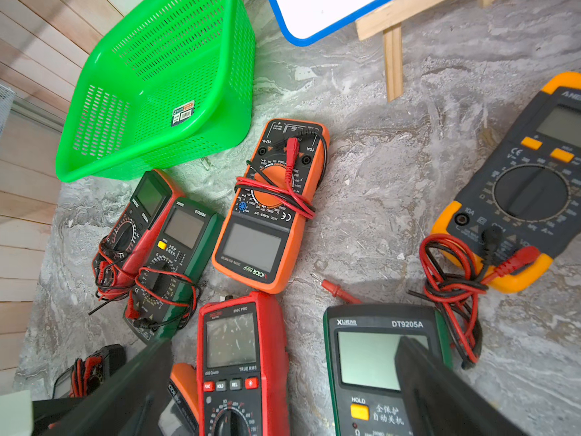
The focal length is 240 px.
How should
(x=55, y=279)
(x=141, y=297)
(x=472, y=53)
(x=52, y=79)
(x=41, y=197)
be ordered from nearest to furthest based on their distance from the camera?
(x=472, y=53) < (x=141, y=297) < (x=55, y=279) < (x=52, y=79) < (x=41, y=197)

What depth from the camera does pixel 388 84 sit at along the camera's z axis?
0.803 ft

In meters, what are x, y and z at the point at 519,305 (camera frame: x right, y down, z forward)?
(0.166, 0.059, 0.181)

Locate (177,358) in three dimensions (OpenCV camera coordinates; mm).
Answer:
(-145, 167, 311)

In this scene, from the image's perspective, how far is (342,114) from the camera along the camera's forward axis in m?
0.286

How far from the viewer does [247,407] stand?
0.197 metres

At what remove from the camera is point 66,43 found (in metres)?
0.512

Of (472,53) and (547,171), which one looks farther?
(472,53)

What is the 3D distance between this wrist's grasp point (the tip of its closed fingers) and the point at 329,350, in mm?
121

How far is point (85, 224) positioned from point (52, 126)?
0.365m

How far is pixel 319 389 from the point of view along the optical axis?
22.8cm

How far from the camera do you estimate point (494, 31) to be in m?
0.232

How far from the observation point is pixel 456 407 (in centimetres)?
7.0

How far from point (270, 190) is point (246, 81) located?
0.609 ft

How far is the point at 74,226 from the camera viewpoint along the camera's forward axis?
53.3 centimetres

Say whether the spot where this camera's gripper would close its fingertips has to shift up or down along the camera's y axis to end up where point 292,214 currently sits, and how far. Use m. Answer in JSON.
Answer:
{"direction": "up", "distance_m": 0.053}

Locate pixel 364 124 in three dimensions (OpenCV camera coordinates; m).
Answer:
(0.081, -0.097, 0.271)

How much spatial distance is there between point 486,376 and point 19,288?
884 mm

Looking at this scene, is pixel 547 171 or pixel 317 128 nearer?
pixel 547 171

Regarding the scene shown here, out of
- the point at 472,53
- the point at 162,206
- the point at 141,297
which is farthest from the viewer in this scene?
the point at 162,206

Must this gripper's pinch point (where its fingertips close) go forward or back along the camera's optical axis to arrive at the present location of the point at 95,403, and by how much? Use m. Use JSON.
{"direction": "back", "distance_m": 0.037}

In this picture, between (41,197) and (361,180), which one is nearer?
(361,180)

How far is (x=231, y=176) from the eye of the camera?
346 millimetres

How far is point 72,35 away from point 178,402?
0.691 m

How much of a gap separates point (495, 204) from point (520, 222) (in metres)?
0.018

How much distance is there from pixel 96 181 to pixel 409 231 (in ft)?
2.079

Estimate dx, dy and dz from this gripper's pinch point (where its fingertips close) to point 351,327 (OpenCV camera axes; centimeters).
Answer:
(4.9, 3.1, 9.9)
